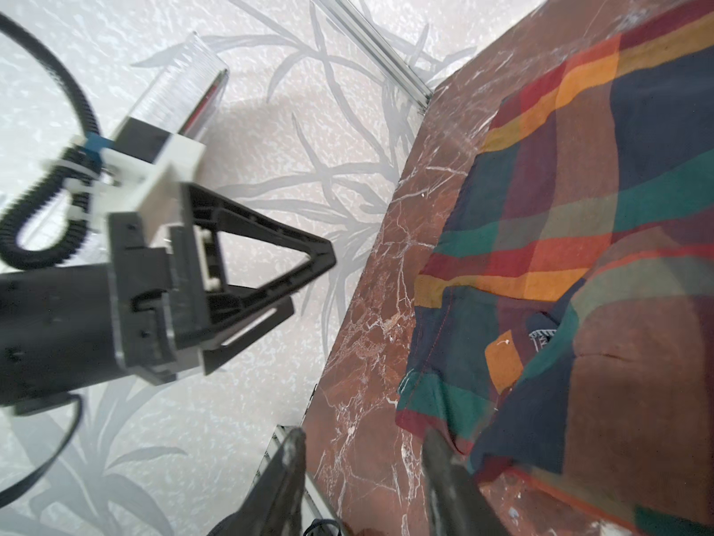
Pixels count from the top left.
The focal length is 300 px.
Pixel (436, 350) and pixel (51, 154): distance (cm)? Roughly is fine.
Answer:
55 centimetres or so.
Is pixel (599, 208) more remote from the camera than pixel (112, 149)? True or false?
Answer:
True
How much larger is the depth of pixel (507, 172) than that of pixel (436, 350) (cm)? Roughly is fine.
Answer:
5 centimetres more distance.
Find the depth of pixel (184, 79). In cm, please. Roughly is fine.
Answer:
About 40 centimetres from the camera.
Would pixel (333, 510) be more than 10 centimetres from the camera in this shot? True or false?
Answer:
True
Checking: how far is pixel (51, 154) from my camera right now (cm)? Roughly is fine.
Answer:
The depth is 41 centimetres.
